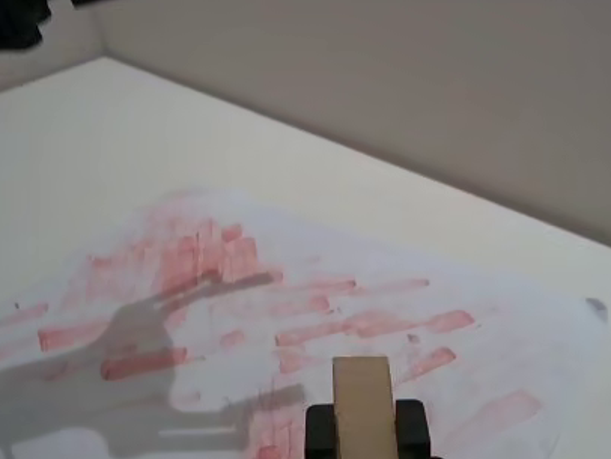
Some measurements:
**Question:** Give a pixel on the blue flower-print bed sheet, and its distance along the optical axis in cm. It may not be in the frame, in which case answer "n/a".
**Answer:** n/a

